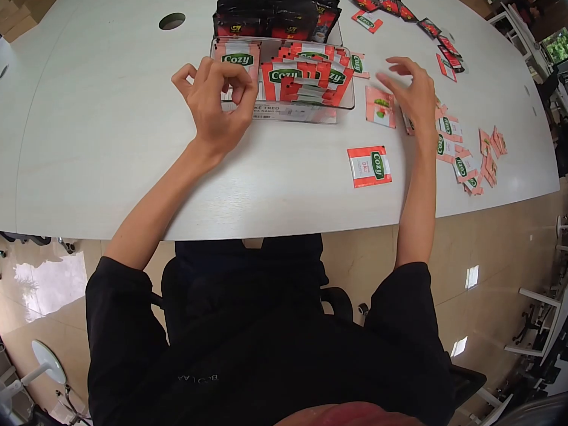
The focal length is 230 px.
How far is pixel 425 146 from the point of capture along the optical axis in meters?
0.31

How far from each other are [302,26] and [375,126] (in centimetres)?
21.4

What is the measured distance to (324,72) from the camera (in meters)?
0.28

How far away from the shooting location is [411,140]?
15.05 inches

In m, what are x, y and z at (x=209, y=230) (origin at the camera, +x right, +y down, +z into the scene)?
(-0.109, 0.027, 0.329)

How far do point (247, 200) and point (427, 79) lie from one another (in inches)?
14.15

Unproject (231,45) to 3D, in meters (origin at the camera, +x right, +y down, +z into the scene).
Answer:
(-0.075, -0.235, 0.260)

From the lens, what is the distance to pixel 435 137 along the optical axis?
1.027 feet

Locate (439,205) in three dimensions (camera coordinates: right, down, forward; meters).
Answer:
(0.330, -0.010, 0.413)

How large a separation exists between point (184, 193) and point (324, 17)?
0.38 meters

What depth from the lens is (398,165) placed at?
0.38 m

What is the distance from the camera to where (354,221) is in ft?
1.19

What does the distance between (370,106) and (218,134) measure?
282mm

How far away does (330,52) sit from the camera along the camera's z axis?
27.7 centimetres

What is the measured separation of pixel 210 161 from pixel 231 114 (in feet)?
0.23

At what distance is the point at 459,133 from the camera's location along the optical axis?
40.1 centimetres

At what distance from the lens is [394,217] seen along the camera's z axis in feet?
1.24
